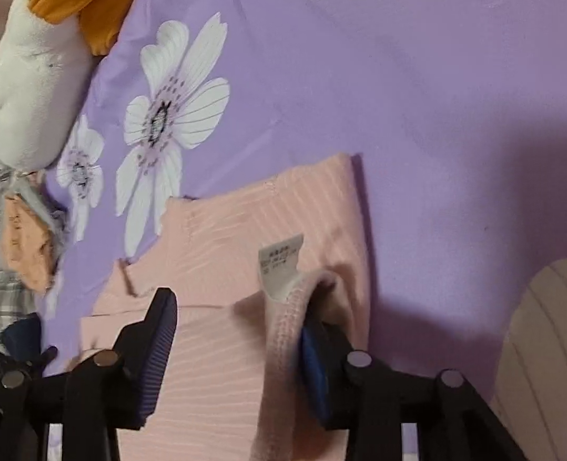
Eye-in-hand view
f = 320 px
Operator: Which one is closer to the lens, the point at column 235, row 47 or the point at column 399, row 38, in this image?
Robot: the point at column 399, row 38
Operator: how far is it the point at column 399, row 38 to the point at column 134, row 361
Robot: 17.9 centimetres
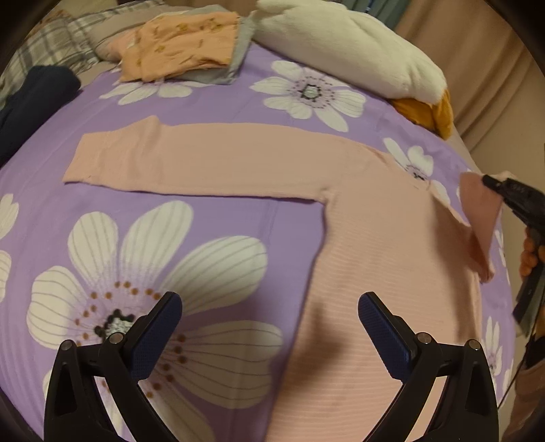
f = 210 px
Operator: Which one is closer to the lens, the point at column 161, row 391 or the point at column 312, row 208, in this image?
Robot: the point at column 161, row 391
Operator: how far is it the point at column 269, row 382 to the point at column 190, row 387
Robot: 6.1 centimetres
